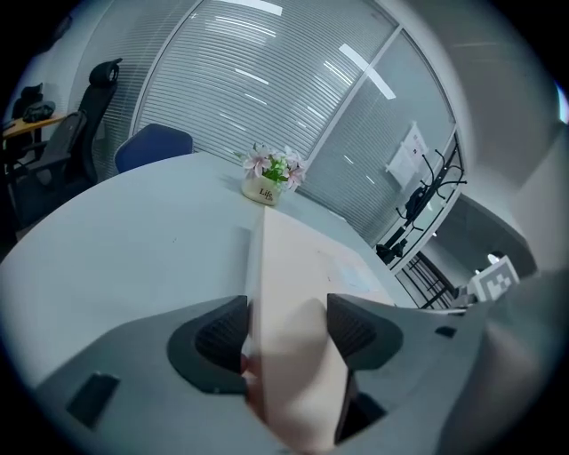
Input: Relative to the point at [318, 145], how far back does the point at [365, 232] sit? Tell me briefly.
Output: The point at [365, 232] sits 45.3 cm further back.
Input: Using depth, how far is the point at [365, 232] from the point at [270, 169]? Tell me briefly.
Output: Roughly 113.1 cm in a straight line.
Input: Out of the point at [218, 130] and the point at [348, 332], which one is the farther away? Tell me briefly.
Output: Looks like the point at [218, 130].
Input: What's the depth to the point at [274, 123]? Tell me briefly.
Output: Roughly 59.2 cm.
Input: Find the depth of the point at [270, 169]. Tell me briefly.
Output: About 30.6 cm from the camera.
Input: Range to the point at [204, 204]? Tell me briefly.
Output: Depth: 24.0 cm.
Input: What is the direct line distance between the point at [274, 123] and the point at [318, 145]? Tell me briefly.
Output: Straight line: 26.6 cm.
